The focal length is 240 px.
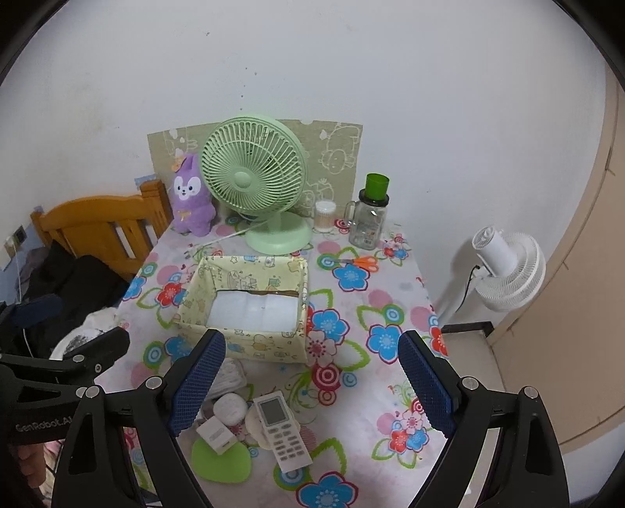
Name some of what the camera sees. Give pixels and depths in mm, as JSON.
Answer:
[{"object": "round white puff", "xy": [231, 408], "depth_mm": 300}, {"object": "small white adapter", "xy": [217, 434], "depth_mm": 257}, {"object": "white remote", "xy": [282, 430], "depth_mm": 275}, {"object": "white floor fan", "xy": [508, 266], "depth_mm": 563}, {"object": "yellow printed fabric box", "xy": [254, 346], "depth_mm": 331}]

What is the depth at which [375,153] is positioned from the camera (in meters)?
0.569

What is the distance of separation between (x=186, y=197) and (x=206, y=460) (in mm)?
585

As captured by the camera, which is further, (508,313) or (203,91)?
(508,313)

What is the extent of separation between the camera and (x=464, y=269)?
33.77 inches

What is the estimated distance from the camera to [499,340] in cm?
105.6

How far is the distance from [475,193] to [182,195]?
2.889ft

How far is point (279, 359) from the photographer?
36.0 cm

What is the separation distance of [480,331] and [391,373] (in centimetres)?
131.2

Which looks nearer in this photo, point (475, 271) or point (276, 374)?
point (276, 374)

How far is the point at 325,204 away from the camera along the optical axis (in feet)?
2.015

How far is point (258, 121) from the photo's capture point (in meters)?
0.337

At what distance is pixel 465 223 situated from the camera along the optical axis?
706mm

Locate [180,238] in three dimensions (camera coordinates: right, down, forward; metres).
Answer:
(-0.373, -0.084, 0.613)

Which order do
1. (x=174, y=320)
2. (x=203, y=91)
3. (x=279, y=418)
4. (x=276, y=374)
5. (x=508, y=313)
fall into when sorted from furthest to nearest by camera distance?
1. (x=508, y=313)
2. (x=203, y=91)
3. (x=276, y=374)
4. (x=174, y=320)
5. (x=279, y=418)

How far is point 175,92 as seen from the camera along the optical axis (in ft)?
1.398

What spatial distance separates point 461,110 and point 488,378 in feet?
4.457

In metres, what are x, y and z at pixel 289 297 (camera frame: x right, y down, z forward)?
(-0.042, 0.058, 0.472)
